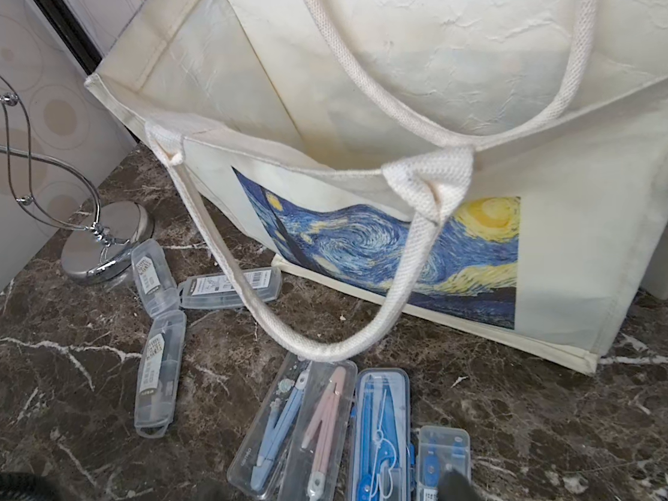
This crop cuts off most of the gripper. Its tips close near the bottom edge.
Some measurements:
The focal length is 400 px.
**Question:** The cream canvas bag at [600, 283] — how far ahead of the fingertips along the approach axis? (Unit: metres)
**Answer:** Approximately 0.157 metres.

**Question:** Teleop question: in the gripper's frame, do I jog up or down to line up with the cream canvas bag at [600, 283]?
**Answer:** Down.

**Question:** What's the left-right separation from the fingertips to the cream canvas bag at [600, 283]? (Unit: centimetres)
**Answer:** Right 16.5 centimetres.

